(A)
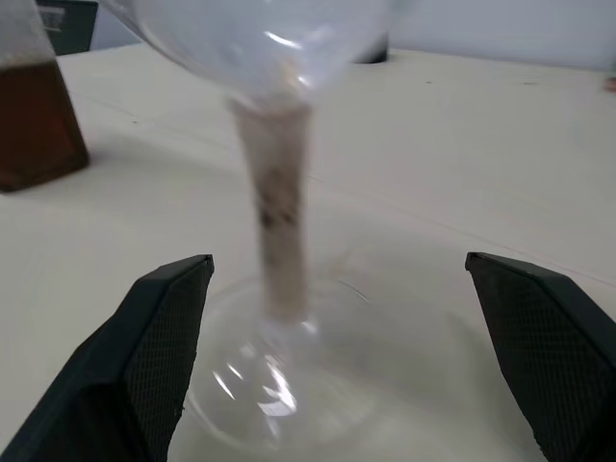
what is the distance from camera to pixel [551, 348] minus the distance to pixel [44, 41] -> -15.7 centimetres.
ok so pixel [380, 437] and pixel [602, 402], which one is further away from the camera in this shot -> Pixel [380, 437].
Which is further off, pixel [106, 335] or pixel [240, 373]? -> Pixel [240, 373].
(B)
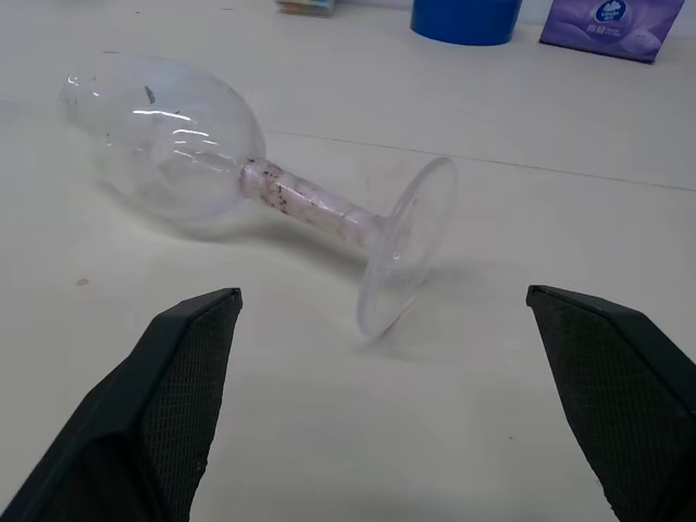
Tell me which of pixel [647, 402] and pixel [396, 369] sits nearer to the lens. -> Pixel [647, 402].
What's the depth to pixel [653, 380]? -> 6.4 centimetres.
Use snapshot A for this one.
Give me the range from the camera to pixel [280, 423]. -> 11.8 centimetres.
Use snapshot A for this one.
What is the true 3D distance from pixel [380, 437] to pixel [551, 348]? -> 6.3 centimetres.
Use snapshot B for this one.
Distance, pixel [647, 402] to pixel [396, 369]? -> 9.6 centimetres.
